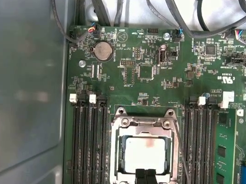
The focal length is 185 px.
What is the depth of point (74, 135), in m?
0.205
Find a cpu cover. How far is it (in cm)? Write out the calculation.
Pixel: (143, 125)
Opposite edges: (110, 149), (178, 151)
Size in the image = sqrt((178 - 110)^2 + (151 - 149)^2) = 68 px
Actual size: about 7.7 cm
Distance from the camera = focal length * actual size / size in the image = 185 * 7.7 / 68 = 20.9 cm
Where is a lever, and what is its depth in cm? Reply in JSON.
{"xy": [181, 153], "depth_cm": 20.7}
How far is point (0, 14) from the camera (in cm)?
10.5
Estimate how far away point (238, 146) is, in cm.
21.0
